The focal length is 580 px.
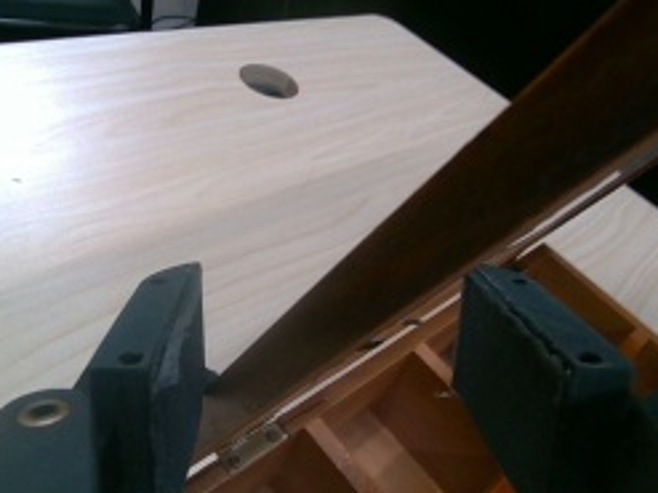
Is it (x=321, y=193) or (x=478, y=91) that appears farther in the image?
(x=478, y=91)

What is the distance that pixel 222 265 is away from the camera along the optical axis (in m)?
0.304

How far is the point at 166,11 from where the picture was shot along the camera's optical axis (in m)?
1.541

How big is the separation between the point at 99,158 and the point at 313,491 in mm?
228

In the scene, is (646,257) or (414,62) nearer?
(646,257)

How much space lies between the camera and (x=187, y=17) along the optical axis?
156.6 centimetres

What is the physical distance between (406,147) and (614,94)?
412 mm

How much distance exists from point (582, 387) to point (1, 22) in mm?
991

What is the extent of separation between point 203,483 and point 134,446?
108 millimetres

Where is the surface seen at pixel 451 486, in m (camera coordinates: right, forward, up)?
(0.053, 0.253, -0.105)

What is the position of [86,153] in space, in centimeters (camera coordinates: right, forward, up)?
(-14.1, 32.7, 5.4)

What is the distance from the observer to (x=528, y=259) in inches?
12.96

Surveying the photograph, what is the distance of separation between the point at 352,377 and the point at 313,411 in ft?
0.081

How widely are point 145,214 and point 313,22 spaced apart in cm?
34.3

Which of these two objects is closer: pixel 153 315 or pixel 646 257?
pixel 153 315

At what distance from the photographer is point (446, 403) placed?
0.242 meters

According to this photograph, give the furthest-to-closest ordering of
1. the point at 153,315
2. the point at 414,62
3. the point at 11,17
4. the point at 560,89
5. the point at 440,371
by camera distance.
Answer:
the point at 11,17
the point at 414,62
the point at 440,371
the point at 153,315
the point at 560,89

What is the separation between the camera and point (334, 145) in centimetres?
42.8

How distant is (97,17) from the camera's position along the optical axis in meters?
0.925

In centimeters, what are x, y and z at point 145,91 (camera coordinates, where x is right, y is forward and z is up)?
(-12.7, 39.3, 10.6)

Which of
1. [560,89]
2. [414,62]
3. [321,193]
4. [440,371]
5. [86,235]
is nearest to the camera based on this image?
[560,89]

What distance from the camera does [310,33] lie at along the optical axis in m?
0.557

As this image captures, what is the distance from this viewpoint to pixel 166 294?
9.0 centimetres
